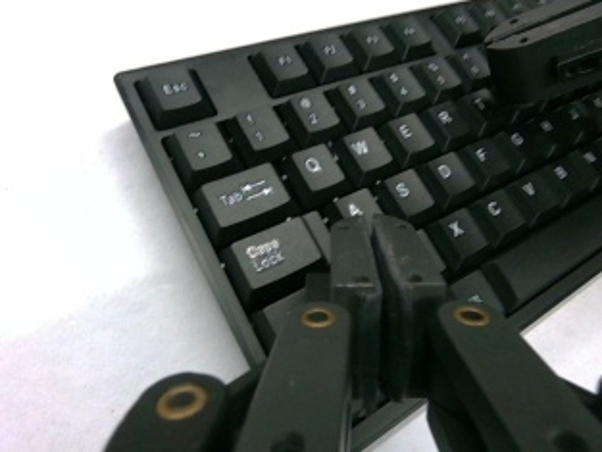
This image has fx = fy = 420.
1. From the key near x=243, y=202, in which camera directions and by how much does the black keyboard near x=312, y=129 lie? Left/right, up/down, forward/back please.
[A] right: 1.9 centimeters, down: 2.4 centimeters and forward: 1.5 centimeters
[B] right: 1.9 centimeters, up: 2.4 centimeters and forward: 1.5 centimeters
B
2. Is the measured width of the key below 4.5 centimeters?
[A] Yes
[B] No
A
